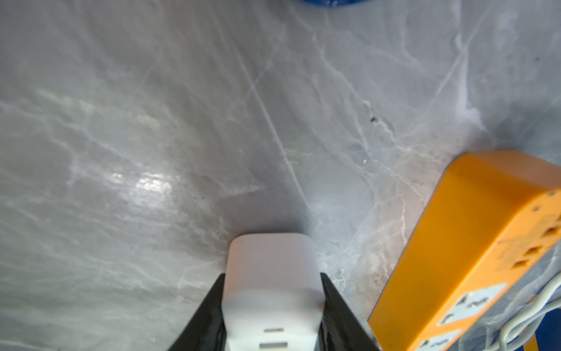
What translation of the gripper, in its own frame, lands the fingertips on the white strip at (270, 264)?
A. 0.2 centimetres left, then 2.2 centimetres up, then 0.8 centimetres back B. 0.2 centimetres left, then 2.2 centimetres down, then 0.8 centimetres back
A
